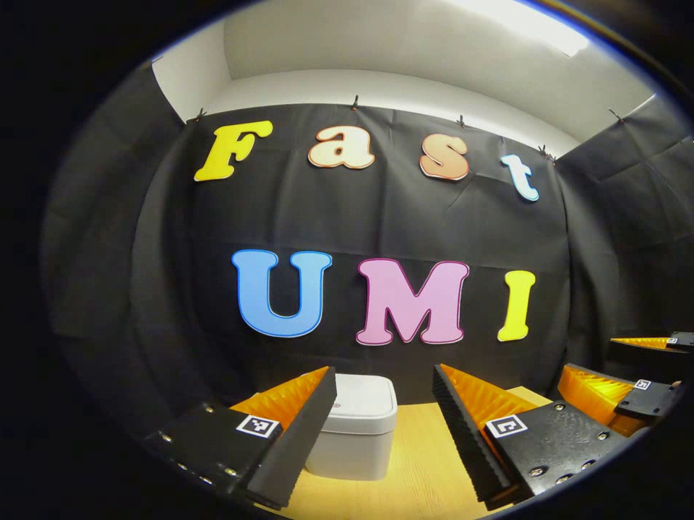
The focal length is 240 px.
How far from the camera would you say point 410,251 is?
711 mm

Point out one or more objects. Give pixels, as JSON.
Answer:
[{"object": "pale wooden tabletop", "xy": [420, 470]}]

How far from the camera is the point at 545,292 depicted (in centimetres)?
64.5

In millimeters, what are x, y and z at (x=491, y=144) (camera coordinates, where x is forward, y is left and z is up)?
(755, -605, 597)

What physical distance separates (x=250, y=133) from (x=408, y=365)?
1197mm

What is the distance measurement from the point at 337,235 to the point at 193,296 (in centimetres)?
60.5

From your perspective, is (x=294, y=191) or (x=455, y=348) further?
(x=294, y=191)

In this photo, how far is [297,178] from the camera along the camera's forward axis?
0.775m

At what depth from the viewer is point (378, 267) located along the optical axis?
0.708 metres

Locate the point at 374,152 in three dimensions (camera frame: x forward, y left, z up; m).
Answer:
(0.780, -0.086, 0.458)

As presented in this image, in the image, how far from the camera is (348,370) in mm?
683

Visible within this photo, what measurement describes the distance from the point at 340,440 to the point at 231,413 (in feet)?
1.077

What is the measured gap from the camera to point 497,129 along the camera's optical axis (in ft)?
2.556

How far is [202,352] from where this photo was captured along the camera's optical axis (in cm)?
70.9

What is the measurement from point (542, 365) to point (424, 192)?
0.964m

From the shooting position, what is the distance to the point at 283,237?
740 millimetres
